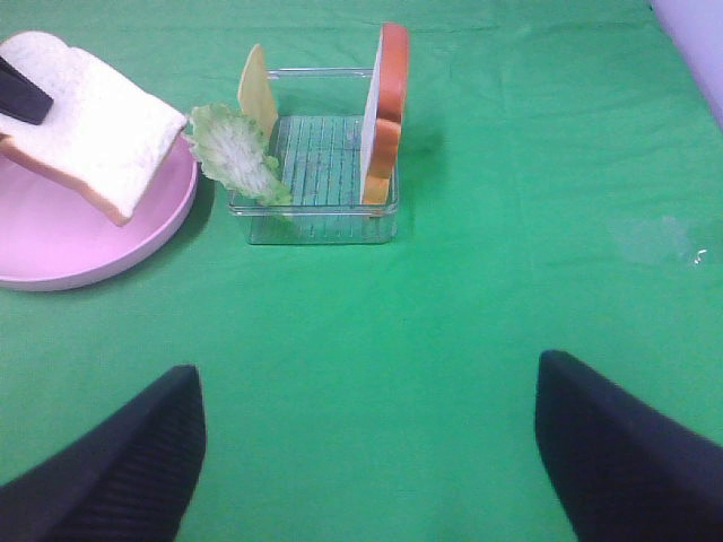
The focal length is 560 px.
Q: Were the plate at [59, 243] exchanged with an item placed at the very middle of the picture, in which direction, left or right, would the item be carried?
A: left
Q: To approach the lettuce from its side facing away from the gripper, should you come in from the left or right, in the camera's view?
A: left
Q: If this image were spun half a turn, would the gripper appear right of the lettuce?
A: no
